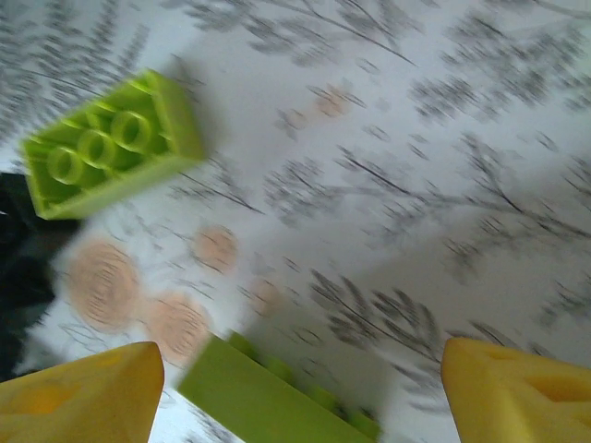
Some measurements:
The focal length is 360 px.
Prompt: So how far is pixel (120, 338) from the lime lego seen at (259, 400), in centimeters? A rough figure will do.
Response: 8 centimeters

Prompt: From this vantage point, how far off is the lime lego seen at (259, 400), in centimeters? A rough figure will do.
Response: 11 centimeters

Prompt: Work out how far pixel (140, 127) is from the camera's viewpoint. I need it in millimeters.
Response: 127 millimeters

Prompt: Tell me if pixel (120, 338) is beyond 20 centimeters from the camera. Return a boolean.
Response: false

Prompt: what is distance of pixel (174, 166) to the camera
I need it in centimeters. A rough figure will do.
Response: 13 centimeters

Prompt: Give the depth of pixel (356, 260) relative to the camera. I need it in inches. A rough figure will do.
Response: 5 inches

